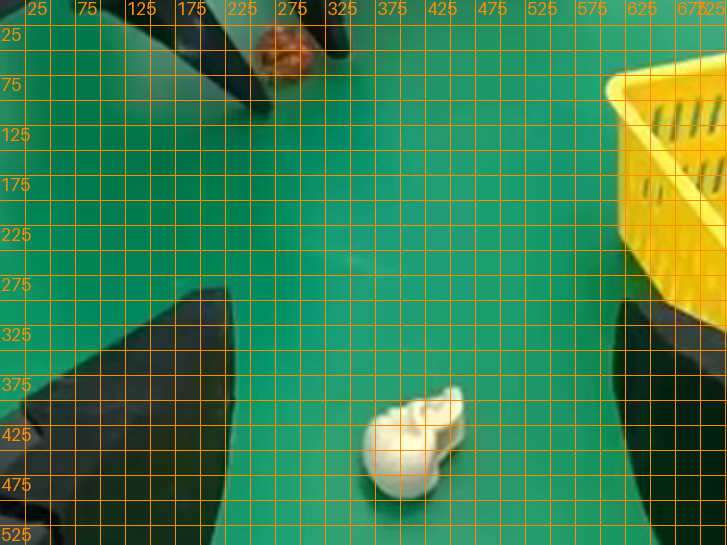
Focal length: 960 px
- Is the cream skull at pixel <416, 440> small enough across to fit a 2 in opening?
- Yes.
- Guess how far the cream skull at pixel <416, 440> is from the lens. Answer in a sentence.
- The cream skull at pixel <416, 440> has a depth from the camera of 9.5 in.
